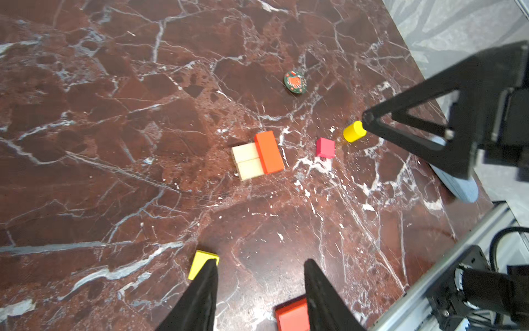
### Sorting detections by x ascending, would the yellow cylinder at (353, 132) come after or before an object sitting exactly at the image centre?
A) before
B) after
B

### Were the yellow cylinder at (353, 132) dragged directly toward the gripper, would it drift left or right in this view?
A) left
B) right
A

### Calling sorted(objects, key=lambda o: o.y) on pixel coordinates with y pointing down, which is first, the green round badge or the yellow cylinder at (353, 132)?
A) the green round badge
B) the yellow cylinder
A

